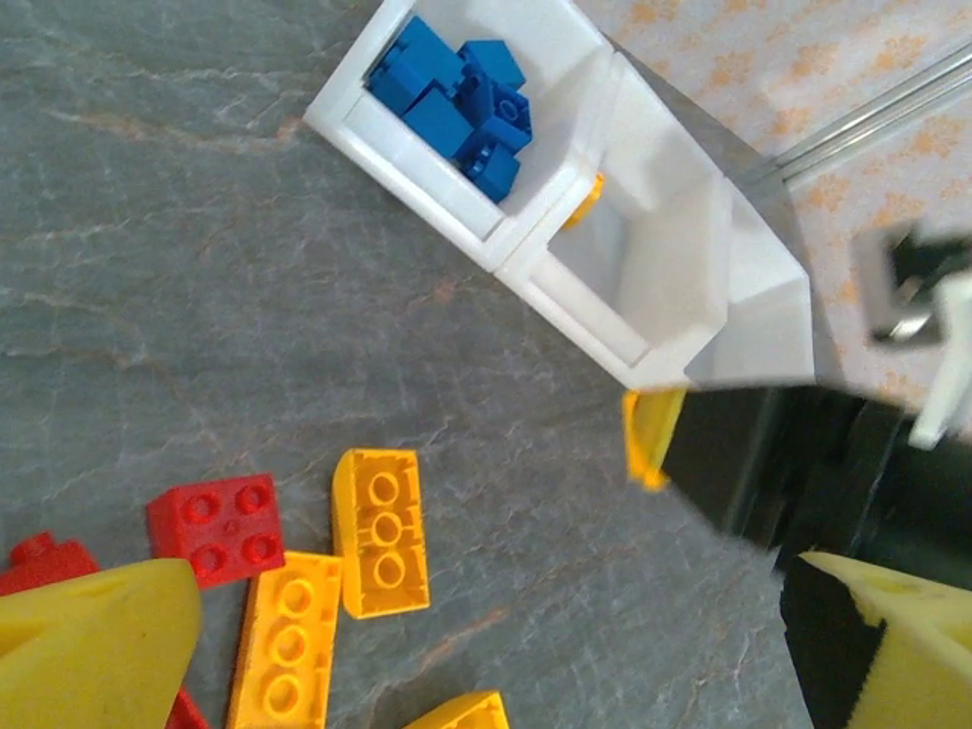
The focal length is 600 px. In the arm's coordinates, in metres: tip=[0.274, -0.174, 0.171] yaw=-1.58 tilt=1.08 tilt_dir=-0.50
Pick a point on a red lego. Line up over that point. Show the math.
Red lego: at (220, 524)
Where the gripper would land: (189, 618)
Error right in the image ≈ -0.005 m, after correcting for the viewing angle (in raw pixels, the point is right of the landing spot)
Error up in the image ≈ 0.027 m
Image right, in the arm's axes = (cos(yaw), sin(yaw)) = (cos(-1.58), sin(-1.58)) = (-0.009, -1.000)
Image up, in the arm's axes = (-sin(yaw), cos(yaw)) = (1.000, -0.009)
Move = error right × image right + error up × image up = -0.005 × (-0.009, -1.000) + 0.027 × (1.000, -0.009) = (0.027, 0.005) m
Goal = tip + move = (0.274, -0.174) + (0.027, 0.005) = (0.301, -0.169) m
Distance to move = √(0.027² + 0.005²) = 0.027 m
Lined up before moving (within 0.02 m)? 0.027 ≥ 0.02, so no
